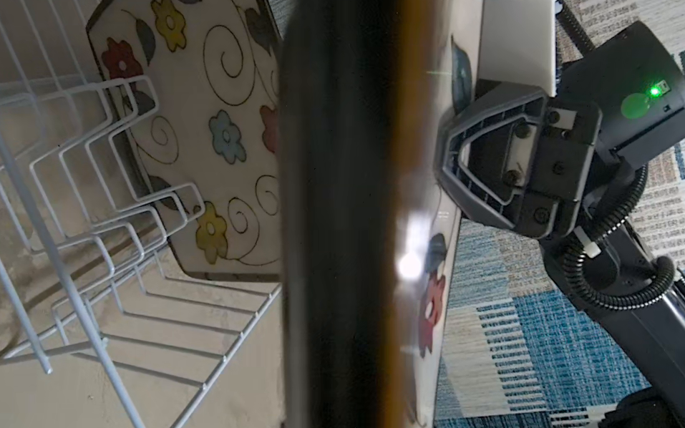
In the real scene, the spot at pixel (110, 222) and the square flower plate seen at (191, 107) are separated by 13cm, point to point.
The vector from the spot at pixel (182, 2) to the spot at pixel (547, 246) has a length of 28cm.
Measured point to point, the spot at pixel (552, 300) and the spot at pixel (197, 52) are 69cm apart.
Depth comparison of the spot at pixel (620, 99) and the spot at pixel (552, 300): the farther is the spot at pixel (552, 300).
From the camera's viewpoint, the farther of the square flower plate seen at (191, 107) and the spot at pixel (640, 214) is the spot at pixel (640, 214).
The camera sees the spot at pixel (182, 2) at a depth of 29cm.
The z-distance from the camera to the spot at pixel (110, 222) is 39cm.
